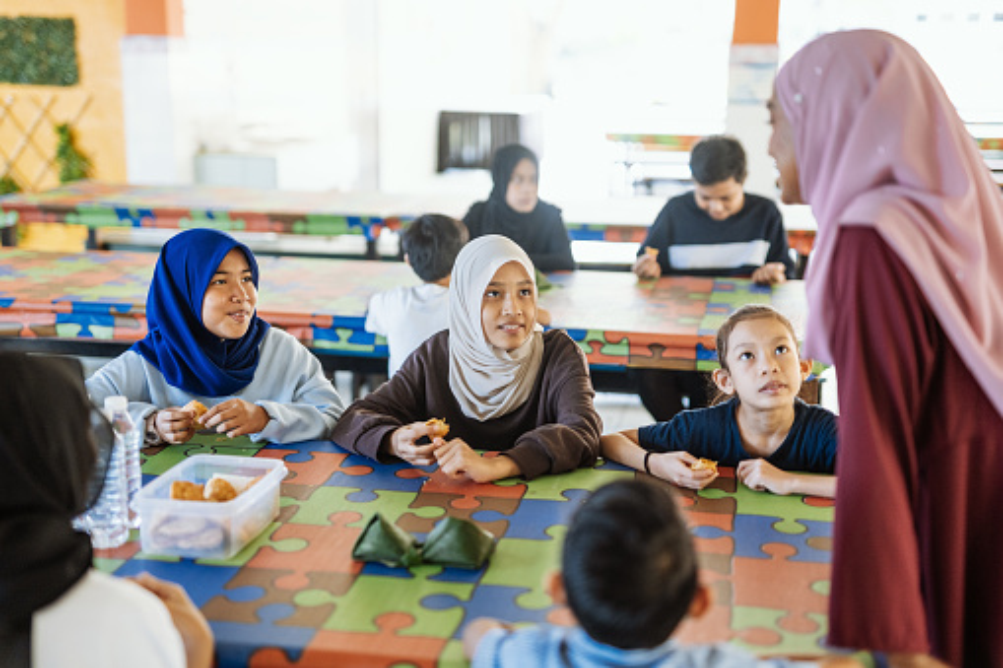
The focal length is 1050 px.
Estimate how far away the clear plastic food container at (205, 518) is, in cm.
172.3
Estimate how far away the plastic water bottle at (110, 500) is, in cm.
180.1
